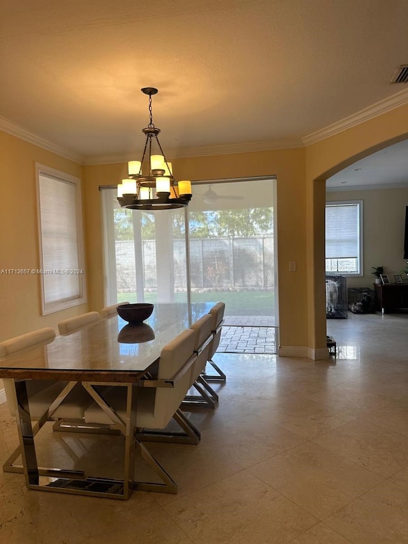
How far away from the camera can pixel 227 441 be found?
2.67 m

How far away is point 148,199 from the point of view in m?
2.99

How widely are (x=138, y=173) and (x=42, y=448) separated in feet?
7.30

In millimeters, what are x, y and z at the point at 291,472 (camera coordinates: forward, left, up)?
(2281, -544, -1247)

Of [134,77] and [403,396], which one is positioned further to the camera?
[403,396]

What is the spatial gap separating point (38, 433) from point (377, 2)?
3578 mm

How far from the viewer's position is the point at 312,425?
9.40ft

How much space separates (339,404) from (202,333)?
1.54 m

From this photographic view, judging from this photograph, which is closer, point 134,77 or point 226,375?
point 134,77

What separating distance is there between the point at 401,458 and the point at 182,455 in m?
1.45

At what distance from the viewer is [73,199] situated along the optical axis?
4.82m

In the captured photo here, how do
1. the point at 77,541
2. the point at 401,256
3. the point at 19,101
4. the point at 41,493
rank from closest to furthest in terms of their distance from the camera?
the point at 77,541, the point at 41,493, the point at 19,101, the point at 401,256

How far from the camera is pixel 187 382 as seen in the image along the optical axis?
8.00 ft

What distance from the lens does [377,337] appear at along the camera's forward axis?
5.54 meters

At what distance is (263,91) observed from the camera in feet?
9.82

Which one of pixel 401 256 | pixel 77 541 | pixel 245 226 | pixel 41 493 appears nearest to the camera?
pixel 77 541

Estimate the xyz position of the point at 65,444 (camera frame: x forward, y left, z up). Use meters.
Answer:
(2.69, 1.01, -1.26)

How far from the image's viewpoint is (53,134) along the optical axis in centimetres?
395

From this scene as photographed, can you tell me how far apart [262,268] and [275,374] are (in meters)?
1.57

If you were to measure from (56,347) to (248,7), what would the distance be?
229cm

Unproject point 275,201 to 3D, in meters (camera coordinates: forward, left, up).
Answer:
(4.80, -0.93, 0.92)

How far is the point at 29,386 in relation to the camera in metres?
2.47

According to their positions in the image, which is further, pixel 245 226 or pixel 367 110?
pixel 245 226
